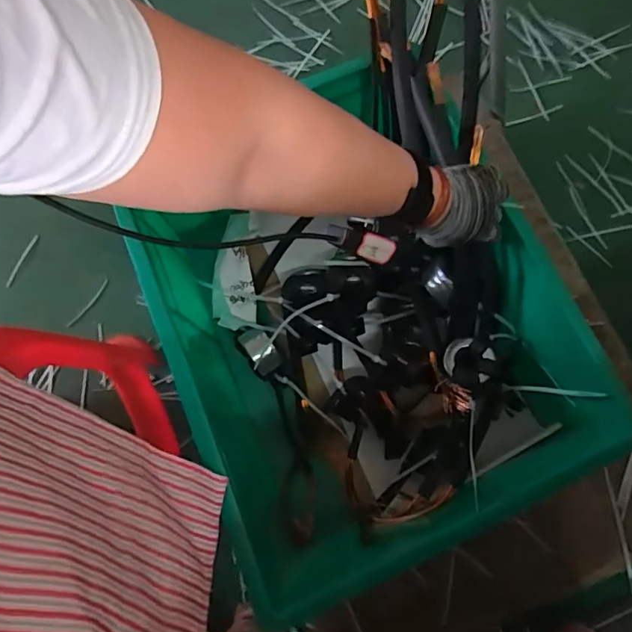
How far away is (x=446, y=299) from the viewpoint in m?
0.64

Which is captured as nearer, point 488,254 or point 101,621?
point 101,621

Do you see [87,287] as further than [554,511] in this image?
Yes

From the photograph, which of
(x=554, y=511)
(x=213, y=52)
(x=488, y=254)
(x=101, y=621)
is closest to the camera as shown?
(x=213, y=52)

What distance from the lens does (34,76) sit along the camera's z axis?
0.16 metres

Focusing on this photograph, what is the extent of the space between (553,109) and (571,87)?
0.07 metres

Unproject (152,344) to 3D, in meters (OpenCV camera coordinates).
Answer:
(-0.290, 0.049, 0.908)

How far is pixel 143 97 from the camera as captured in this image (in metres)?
0.20

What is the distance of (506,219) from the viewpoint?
21.33 inches

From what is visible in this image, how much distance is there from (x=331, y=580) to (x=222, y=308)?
1.290 ft

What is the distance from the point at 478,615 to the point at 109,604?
568mm

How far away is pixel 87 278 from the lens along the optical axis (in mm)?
936

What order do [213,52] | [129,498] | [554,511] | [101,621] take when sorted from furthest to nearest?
[554,511] → [129,498] → [101,621] → [213,52]

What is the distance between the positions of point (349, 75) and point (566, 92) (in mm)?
633

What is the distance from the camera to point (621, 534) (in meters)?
0.65

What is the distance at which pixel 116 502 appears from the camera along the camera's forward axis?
38.8 cm

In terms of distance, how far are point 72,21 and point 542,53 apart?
1.12m

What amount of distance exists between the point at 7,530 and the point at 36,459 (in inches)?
1.91

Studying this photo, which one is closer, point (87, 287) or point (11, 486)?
point (11, 486)

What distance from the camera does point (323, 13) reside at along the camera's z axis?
1.04 m

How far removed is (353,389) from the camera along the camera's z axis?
2.206ft

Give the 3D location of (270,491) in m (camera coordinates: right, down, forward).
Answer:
(-0.052, 0.206, 0.607)

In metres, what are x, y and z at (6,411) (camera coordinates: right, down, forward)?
(-0.215, 0.066, 0.364)
